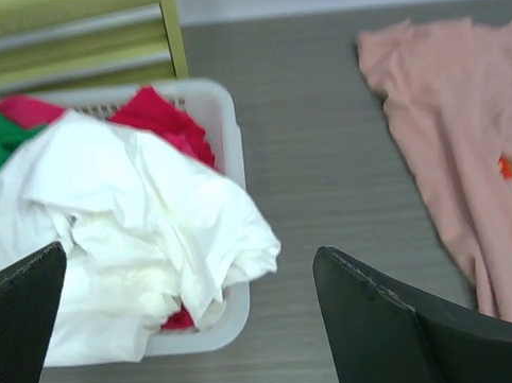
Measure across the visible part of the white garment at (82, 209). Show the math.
Real size: about 19.7 cm
Edge pixels: (22, 145), (176, 311)
Size in the image = sqrt((176 - 22)^2 + (311 - 145)^2) = 226 px
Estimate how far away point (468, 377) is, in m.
0.068
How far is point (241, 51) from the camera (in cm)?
57.8
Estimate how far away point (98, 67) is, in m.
0.482
